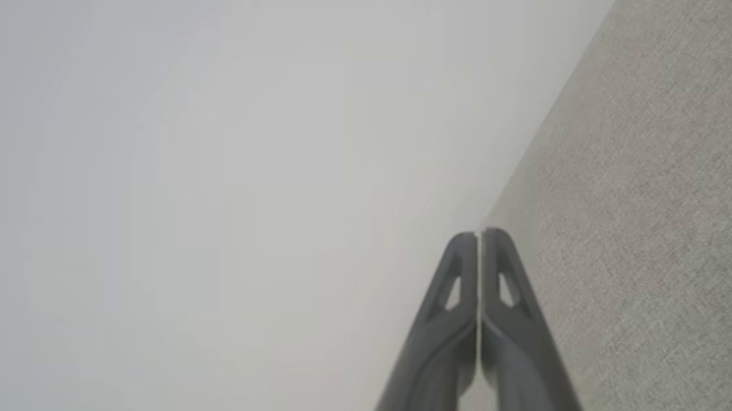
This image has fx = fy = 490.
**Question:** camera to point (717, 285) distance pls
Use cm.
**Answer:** The depth is 16.3 centimetres.

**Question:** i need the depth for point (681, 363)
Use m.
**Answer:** Looks like 0.172 metres.

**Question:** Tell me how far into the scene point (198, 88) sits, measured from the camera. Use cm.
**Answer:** About 54.3 centimetres.

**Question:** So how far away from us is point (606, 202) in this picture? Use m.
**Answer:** Approximately 0.247 metres.

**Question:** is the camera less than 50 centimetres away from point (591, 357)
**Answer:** Yes

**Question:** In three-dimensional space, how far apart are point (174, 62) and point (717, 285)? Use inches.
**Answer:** About 20.5 inches.

